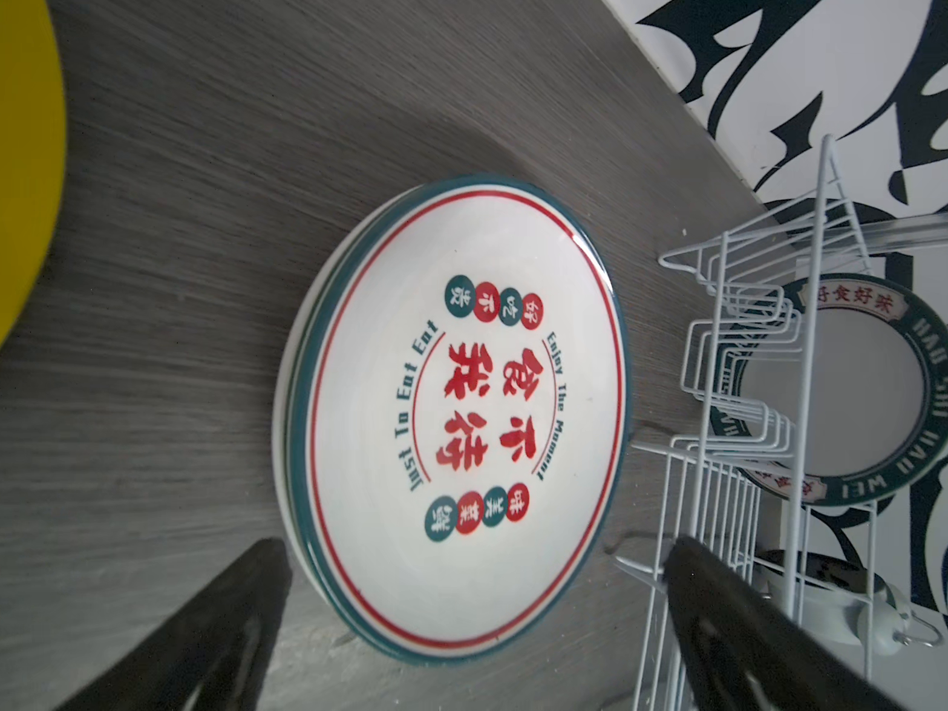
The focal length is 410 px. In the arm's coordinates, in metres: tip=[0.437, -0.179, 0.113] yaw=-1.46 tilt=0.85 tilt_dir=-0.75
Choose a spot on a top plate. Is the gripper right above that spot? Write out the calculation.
Top plate: at (459, 406)
Going straight down, the gripper lands at: (346, 491)
Gap right in the image ≈ 0.058 m
Gap up in the image ≈ 0.023 m
Image right, in the arm's axes = (cos(yaw), sin(yaw)) = (cos(-1.46), sin(-1.46)) = (0.111, -0.994)
Image up, in the arm's axes = (-sin(yaw), cos(yaw)) = (0.994, 0.111)
Move = gap right × image right + gap up × image up = 0.058 × (0.111, -0.994) + 0.023 × (0.994, 0.111) = (0.029, -0.055) m
Target = tip + move = (0.437, -0.179) + (0.029, -0.055) = (0.466, -0.234) m
Distance to move = √(0.029² + (-0.055)²) = 0.062 m
Lined up (within 0.02 m)? 0.062 ≥ 0.02, so no
